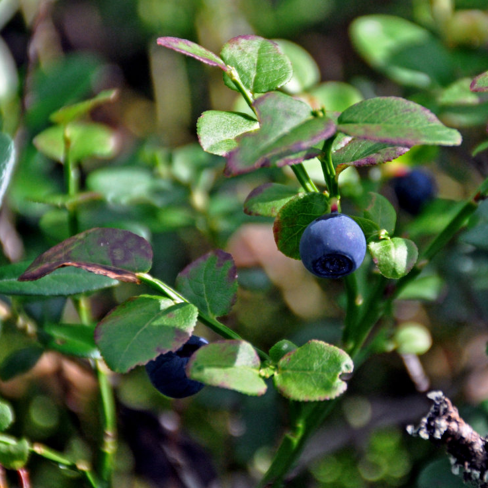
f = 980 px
Q1. Let me know the depth of the ripe blueberry seen at column 332, row 246.
A1. roughly 4.4 in

Q2. Can you estimate how far the ripe blueberry seen at column 332, row 246 is from the oval leaf seen at column 96, row 255?
A2. roughly 1.1 in

Q3. Where along the depth axis is the oval leaf seen at column 96, row 255, counting from the camera?
A3. roughly 4.6 in

Q4. Please give distance of the surface at column 224, row 354 from the green leaf seen at column 43, row 284.
A4. roughly 1.3 in

